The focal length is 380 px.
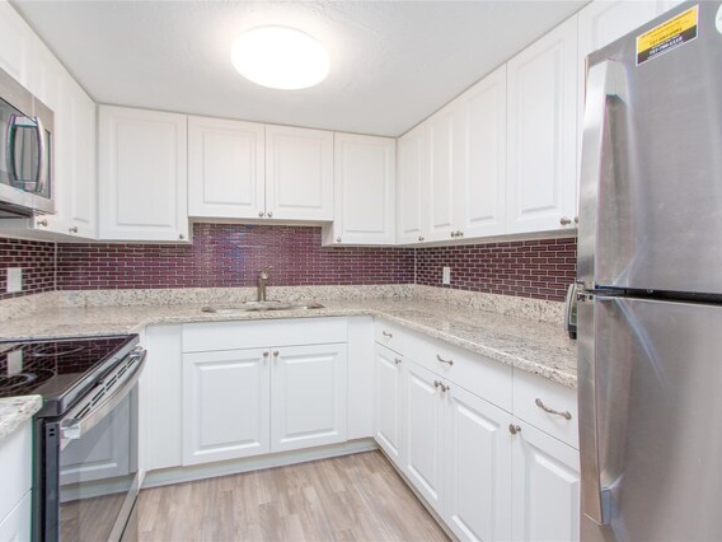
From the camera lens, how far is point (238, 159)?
95.3 inches

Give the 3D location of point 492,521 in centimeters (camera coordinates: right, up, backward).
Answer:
(46, -86, -131)

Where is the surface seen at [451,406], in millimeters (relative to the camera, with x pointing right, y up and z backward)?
(374, -556, -1556)

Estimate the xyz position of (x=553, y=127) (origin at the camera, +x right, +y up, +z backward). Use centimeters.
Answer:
(74, 55, -145)

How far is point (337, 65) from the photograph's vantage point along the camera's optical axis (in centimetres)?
174

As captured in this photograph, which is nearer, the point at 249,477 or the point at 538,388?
the point at 538,388

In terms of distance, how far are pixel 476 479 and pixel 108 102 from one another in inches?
103

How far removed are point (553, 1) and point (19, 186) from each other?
181 cm

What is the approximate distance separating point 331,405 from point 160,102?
2.01 metres

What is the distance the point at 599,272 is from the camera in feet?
2.49

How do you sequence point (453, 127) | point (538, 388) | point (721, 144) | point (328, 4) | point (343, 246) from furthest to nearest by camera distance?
1. point (343, 246)
2. point (453, 127)
3. point (328, 4)
4. point (538, 388)
5. point (721, 144)

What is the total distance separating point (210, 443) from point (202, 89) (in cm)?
190

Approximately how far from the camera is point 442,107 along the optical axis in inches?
86.1

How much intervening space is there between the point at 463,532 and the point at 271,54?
2.01 meters

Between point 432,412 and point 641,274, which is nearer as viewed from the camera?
point 641,274

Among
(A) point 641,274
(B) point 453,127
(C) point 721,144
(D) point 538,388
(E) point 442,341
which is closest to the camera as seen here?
(C) point 721,144

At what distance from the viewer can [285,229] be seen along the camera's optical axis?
2801 mm

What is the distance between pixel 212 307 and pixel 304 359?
711 mm

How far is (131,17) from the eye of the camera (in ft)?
4.66

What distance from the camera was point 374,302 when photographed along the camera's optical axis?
2.81 meters

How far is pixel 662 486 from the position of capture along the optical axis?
67 centimetres

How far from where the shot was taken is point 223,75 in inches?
72.4

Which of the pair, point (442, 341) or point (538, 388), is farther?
point (442, 341)
